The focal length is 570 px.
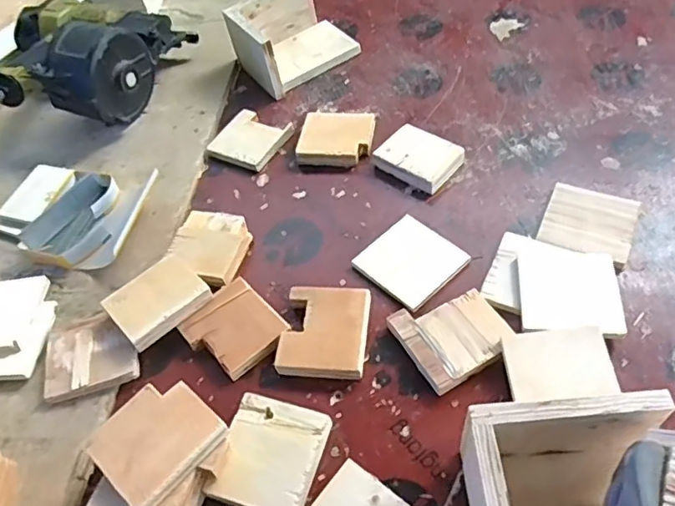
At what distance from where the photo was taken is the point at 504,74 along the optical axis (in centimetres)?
77.3

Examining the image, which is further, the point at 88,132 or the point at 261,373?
the point at 88,132

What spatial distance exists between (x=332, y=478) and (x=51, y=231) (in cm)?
43.6

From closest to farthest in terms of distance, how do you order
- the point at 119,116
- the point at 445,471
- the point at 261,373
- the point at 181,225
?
the point at 445,471 < the point at 261,373 < the point at 181,225 < the point at 119,116

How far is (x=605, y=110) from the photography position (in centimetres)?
71.4

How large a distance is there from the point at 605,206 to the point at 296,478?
0.424 m

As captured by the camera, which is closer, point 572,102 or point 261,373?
point 261,373

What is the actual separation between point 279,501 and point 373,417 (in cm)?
10.8

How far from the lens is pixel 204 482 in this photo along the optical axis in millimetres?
476

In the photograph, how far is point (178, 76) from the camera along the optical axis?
0.854m

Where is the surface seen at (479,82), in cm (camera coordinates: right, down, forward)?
(19.1, -23.1, 77.3)

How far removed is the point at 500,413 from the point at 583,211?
0.297 metres

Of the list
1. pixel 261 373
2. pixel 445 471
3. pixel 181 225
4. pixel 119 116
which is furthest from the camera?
pixel 119 116

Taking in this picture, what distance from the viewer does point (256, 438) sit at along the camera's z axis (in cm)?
49.6

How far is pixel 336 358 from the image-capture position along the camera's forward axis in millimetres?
536

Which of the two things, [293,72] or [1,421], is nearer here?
[1,421]

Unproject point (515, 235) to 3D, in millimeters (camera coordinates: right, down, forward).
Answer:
(190, -19, 611)

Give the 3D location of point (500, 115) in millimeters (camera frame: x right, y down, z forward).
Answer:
(208, -175, 732)

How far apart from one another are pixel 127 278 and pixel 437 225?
35.3 centimetres

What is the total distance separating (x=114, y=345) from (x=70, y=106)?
13.97 inches

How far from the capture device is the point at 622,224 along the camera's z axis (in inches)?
23.60

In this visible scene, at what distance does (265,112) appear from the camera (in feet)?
2.597

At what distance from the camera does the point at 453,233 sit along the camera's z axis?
0.631 metres
